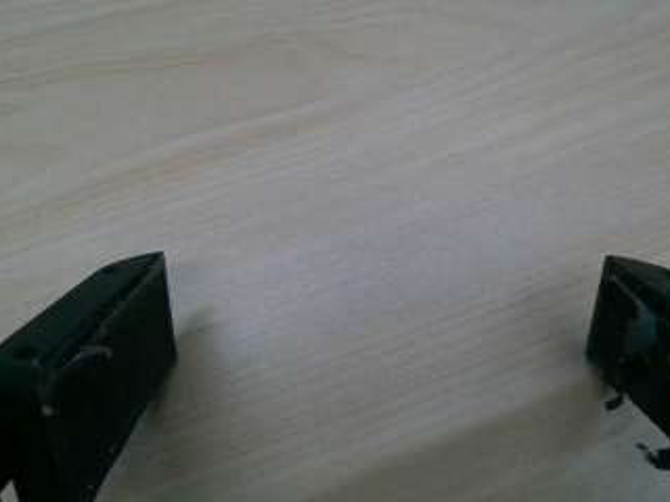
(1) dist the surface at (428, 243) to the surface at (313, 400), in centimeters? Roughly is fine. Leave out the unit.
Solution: 5
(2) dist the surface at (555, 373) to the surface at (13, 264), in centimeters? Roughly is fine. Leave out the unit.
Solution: 13
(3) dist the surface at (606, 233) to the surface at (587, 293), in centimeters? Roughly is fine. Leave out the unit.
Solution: 2
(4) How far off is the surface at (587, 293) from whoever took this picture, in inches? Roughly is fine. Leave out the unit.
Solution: 4
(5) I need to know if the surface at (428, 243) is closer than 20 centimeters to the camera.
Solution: Yes
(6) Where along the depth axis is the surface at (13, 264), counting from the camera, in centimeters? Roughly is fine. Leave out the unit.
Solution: 11
